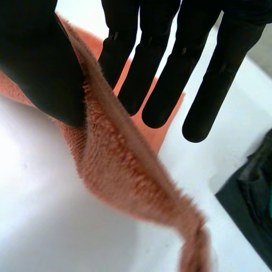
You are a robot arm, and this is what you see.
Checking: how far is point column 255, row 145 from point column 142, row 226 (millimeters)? 278 mm
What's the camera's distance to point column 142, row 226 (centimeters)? 24.2 cm
